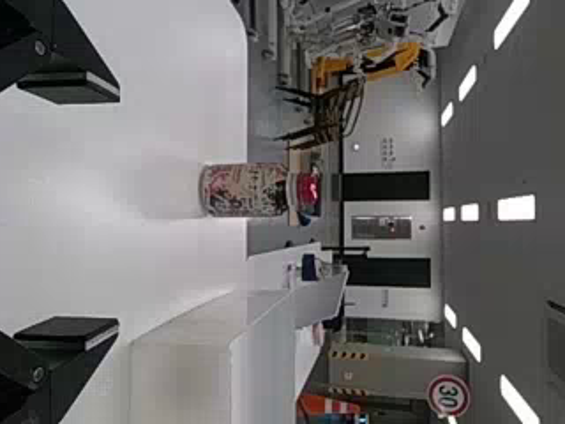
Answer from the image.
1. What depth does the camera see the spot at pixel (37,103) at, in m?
Looks like 0.240 metres.
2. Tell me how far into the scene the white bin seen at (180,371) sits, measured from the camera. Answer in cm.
I'd estimate 31.1 centimetres.
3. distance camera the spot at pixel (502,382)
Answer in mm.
That's 4899 millimetres.
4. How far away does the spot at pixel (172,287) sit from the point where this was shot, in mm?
Somewhere near 396 millimetres.
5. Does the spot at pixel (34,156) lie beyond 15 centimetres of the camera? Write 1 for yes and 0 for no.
1
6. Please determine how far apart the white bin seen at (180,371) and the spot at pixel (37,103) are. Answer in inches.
About 8.7 inches apart.
